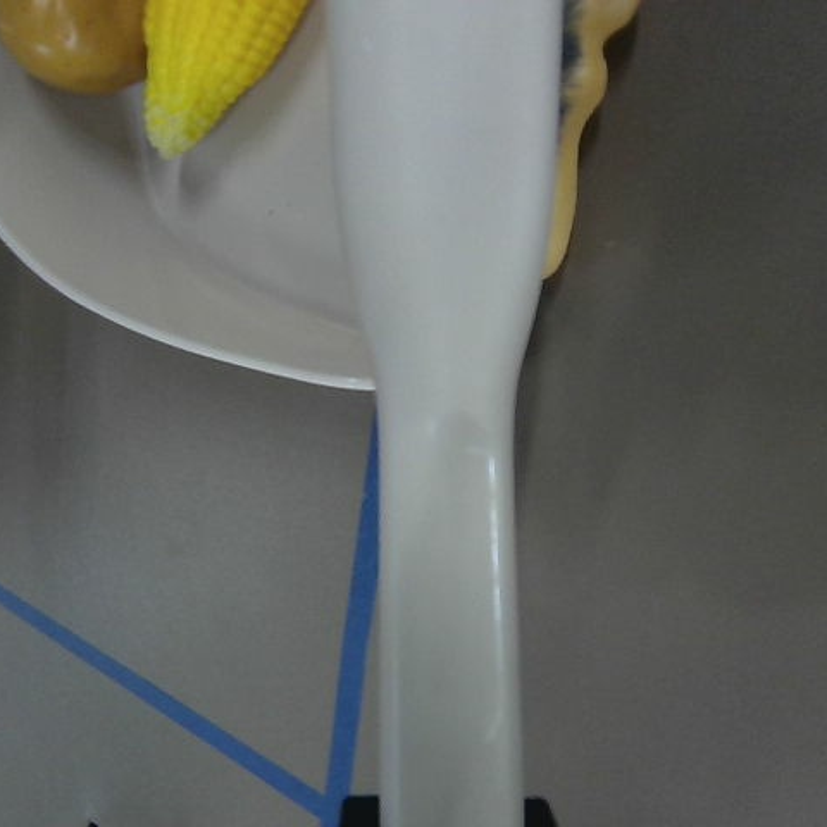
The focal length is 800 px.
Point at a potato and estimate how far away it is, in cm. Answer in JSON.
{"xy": [83, 47], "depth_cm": 22.0}
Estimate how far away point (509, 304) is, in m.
0.133
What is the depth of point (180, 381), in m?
0.290
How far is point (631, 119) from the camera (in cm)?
18.5
